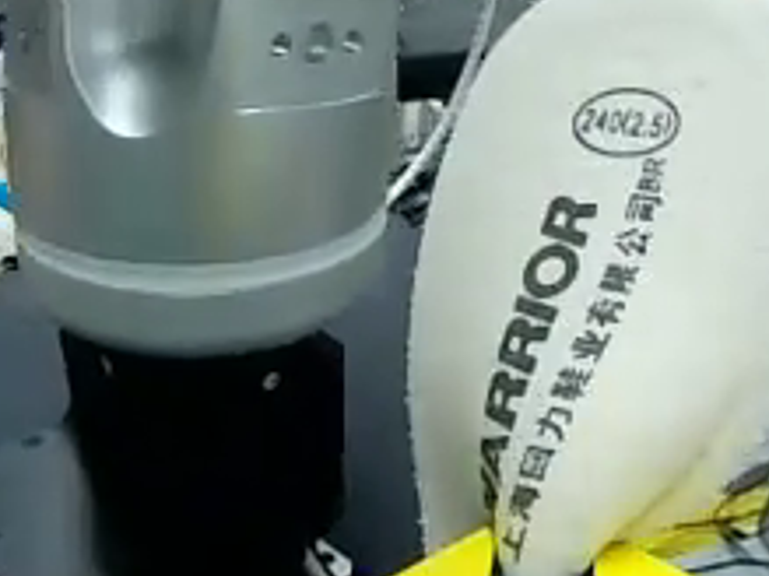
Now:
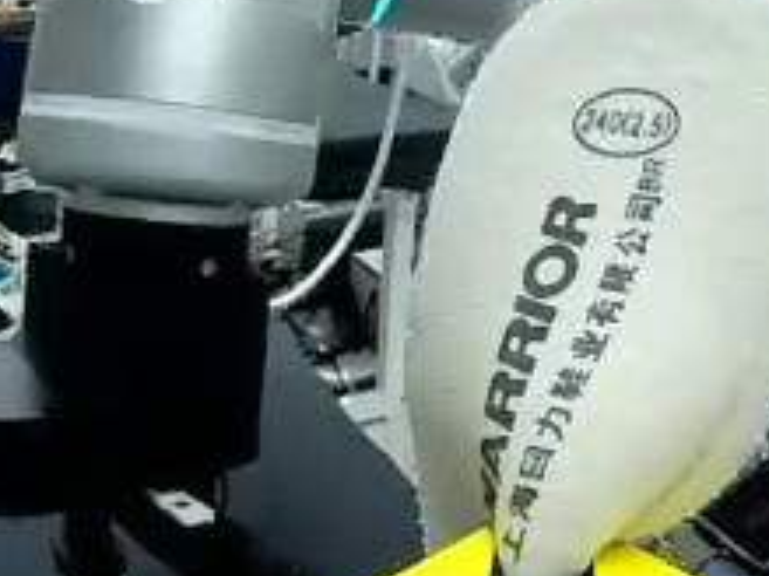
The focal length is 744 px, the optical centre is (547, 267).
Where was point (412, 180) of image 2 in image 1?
hidden
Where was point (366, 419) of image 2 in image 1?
hidden
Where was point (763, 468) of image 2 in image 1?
out of view
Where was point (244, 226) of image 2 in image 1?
moved
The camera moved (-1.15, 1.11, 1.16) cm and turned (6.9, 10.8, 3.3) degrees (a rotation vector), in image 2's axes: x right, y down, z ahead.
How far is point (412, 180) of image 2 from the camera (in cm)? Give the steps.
In image 1: hidden, so can't triangulate
Depth by eye ≈ 150.5 cm
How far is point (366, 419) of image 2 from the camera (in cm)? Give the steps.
In image 1: hidden, so can't triangulate
Depth by eye ≈ 174.0 cm
